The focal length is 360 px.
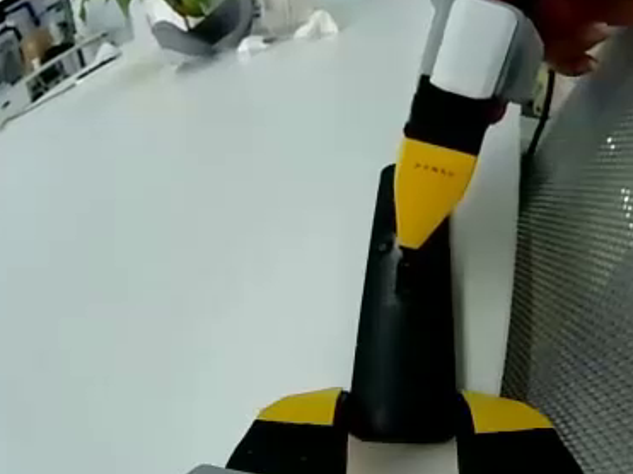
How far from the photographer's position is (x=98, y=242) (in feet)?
0.753

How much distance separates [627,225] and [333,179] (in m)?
0.169

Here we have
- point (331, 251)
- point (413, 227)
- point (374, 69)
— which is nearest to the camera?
point (413, 227)

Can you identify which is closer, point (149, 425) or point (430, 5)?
point (149, 425)

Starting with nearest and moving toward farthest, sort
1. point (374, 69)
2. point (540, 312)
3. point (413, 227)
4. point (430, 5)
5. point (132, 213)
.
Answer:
point (413, 227), point (540, 312), point (132, 213), point (374, 69), point (430, 5)

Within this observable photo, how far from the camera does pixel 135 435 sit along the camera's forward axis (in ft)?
0.429

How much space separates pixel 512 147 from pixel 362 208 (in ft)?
0.391

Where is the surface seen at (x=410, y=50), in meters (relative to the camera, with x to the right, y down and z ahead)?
(0.106, -0.230, 0.389)

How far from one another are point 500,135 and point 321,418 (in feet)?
0.758

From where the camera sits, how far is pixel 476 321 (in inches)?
5.51

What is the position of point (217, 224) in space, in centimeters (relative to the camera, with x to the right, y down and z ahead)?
(-6.2, -0.7, 21.8)

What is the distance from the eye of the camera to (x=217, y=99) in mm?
362

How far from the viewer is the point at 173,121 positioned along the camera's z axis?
345 mm

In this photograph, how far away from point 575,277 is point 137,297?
8.92 inches

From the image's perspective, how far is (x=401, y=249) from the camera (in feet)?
0.493

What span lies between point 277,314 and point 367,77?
27.1 cm

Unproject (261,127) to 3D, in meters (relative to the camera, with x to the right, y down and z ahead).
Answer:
(-0.049, -0.092, 0.297)

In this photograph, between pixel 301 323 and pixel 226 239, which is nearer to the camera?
pixel 301 323

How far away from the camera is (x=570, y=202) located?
0.484 ft

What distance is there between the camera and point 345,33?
48.2 centimetres

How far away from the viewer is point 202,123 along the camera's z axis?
32.7cm

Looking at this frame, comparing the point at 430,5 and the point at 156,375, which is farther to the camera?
the point at 430,5

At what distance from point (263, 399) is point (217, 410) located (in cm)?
2.2
